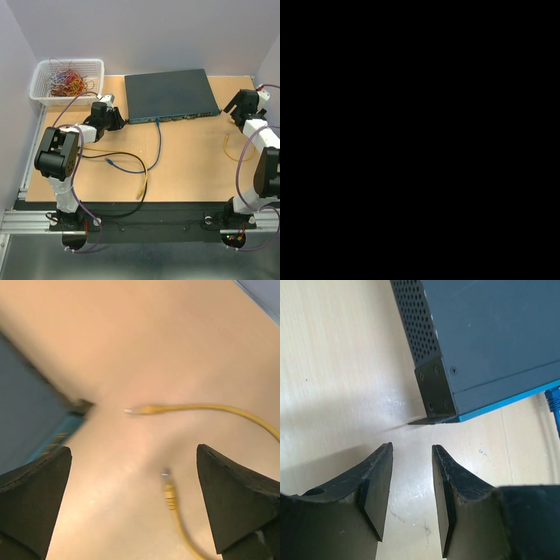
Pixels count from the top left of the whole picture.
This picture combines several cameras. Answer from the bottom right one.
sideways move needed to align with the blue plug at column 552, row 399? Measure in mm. right 136 mm
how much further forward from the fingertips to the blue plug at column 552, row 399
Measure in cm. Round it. 8 cm
